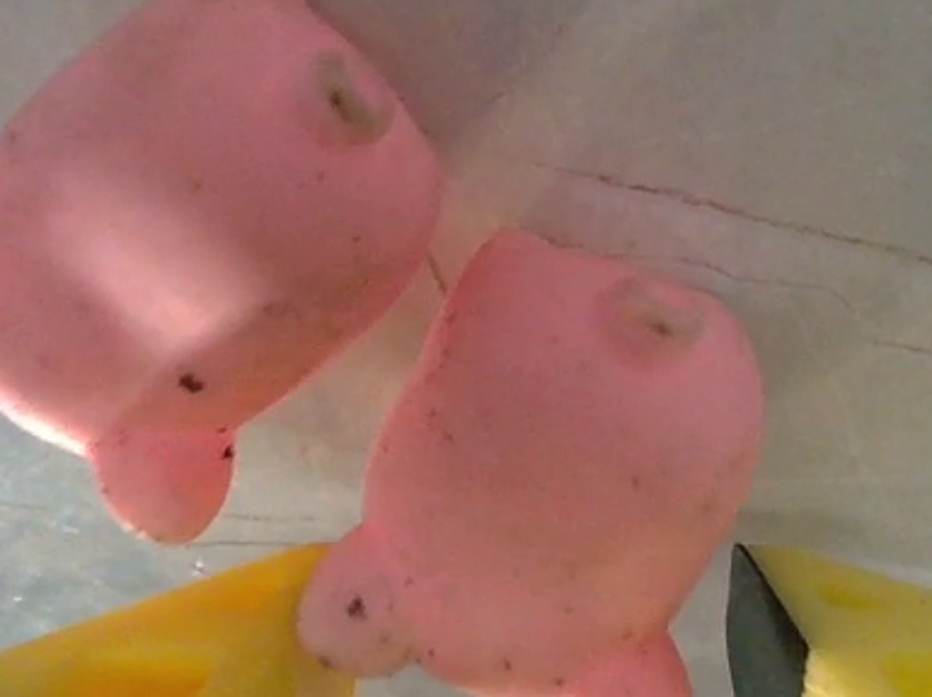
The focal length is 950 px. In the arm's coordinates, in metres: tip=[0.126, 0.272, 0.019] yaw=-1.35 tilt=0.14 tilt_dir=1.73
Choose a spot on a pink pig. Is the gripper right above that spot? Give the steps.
Pink pig: pixel (204, 209)
Going straight down, the gripper lands at: (557, 513)
Error right in the image ≈ -0.020 m
Error up in the image ≈ 0.048 m
Image right, in the arm's axes = (cos(yaw), sin(yaw)) = (cos(-1.35), sin(-1.35)) = (0.219, -0.976)
Image up, in the arm's axes = (-sin(yaw), cos(yaw)) = (0.976, 0.219)
Move = error right × image right + error up × image up = -0.020 × (0.219, -0.976) + 0.048 × (0.976, 0.219) = (0.042, 0.030) m
New position = tip + move = (0.126, 0.272) + (0.042, 0.030) = (0.168, 0.302) m
Distance to move = √(0.042² + 0.030²) = 0.052 m
Lined up (within 0.02 m)? 0.052 ≥ 0.02, so no
